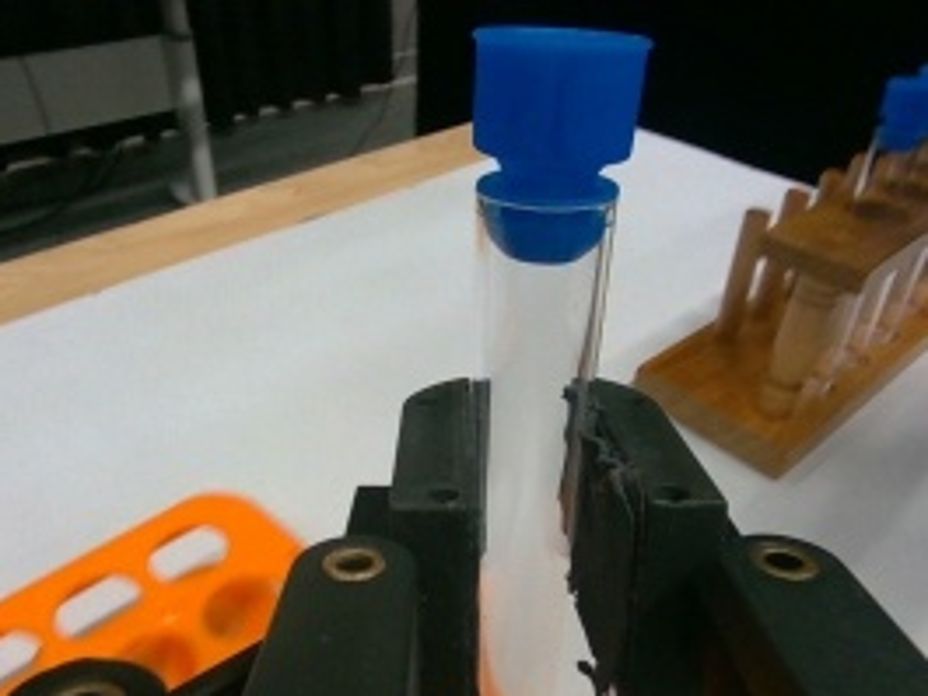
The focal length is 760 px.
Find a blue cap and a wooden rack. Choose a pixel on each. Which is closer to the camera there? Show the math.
Blue cap: at (558, 96), depth ≈ 5.9 cm
Wooden rack: at (877, 260), depth ≈ 23.1 cm
Compare the depths: 5.9 < 23.1
Answer: blue cap
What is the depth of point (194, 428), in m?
0.285
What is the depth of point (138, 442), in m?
0.278
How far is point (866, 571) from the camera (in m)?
0.246
